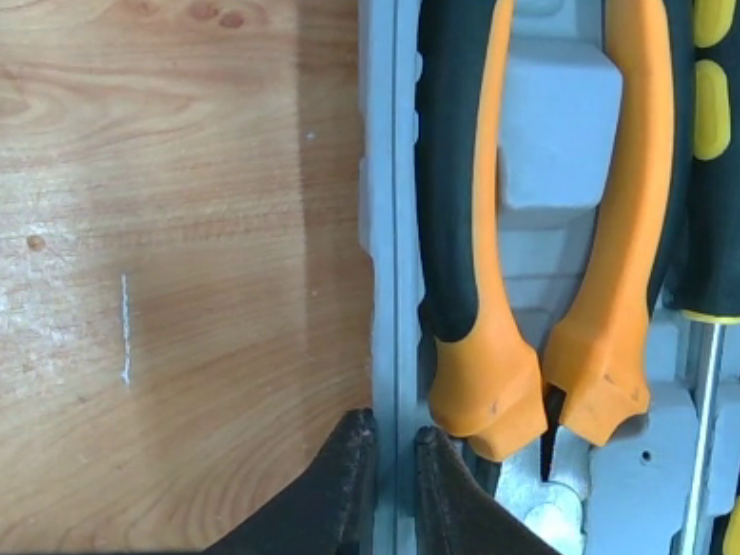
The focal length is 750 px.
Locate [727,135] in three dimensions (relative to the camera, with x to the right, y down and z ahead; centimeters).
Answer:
(7.0, -2.8, 14.5)

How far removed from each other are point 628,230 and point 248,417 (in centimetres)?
8.6

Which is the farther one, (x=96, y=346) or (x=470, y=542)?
(x=96, y=346)

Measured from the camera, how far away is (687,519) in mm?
165

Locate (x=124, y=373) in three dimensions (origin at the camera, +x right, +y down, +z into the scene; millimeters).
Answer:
(-49, 19, 148)

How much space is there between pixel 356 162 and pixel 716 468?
0.349 feet

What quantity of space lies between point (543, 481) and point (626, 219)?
0.056 metres

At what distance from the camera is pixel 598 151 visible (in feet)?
0.463

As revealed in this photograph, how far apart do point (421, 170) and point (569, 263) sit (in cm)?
4.2

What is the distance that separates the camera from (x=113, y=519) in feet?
0.499

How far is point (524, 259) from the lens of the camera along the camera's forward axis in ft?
0.500

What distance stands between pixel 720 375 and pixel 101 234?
136 mm

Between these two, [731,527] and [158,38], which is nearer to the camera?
[158,38]

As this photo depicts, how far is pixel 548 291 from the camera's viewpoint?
0.507 ft

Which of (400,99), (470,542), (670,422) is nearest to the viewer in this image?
(470,542)

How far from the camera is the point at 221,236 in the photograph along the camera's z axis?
149 mm

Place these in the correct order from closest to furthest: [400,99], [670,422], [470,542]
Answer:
1. [470,542]
2. [400,99]
3. [670,422]

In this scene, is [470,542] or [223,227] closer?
[470,542]

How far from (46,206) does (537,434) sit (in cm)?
10.3

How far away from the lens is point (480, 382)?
13.8cm

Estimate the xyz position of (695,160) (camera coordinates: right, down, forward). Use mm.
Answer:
(65, -23, 149)

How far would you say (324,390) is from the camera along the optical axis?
15.9cm

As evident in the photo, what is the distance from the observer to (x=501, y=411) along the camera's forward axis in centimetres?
14.0
